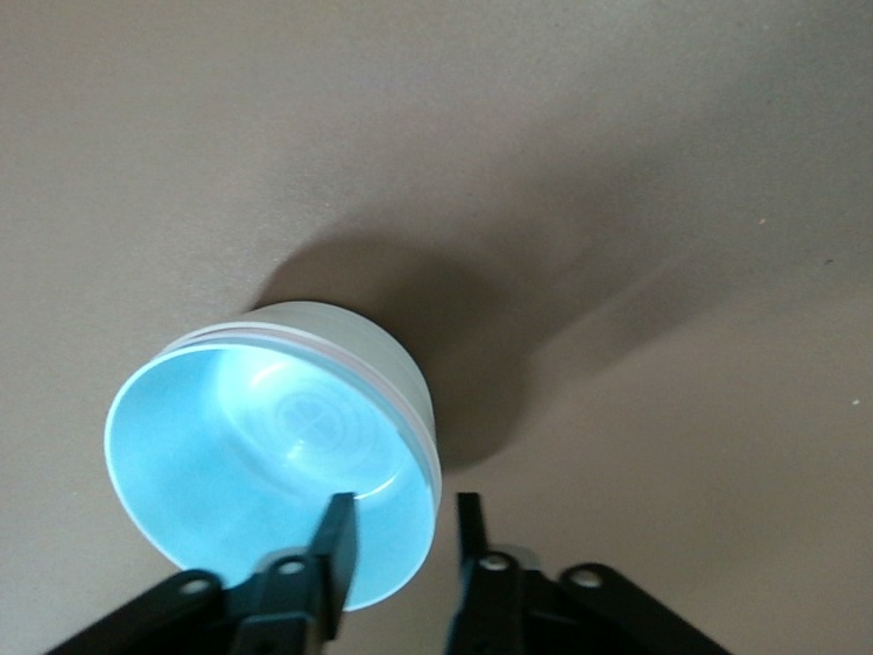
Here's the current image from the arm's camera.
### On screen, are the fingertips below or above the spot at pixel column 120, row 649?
above

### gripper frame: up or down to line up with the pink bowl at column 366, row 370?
up

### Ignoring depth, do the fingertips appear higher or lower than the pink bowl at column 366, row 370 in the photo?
lower

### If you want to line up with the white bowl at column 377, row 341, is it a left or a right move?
left

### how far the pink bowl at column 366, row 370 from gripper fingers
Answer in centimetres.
4.9

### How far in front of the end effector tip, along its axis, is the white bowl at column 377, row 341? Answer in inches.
1.7

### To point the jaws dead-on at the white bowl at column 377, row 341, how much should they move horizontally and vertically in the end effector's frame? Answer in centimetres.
left by 1.3, up by 5.0

